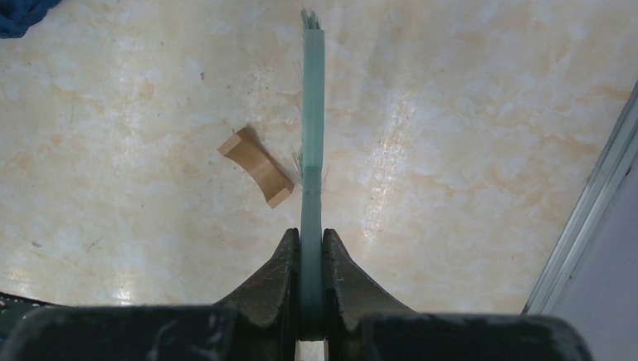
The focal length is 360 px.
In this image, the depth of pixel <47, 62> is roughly 339 millimeters.
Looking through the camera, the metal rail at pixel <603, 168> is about 333 millimeters away.
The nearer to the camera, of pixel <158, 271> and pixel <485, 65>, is pixel <485, 65>.
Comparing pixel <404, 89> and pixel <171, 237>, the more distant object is pixel <171, 237>.
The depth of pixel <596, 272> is 371 millimeters.
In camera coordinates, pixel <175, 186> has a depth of 370 millimeters.
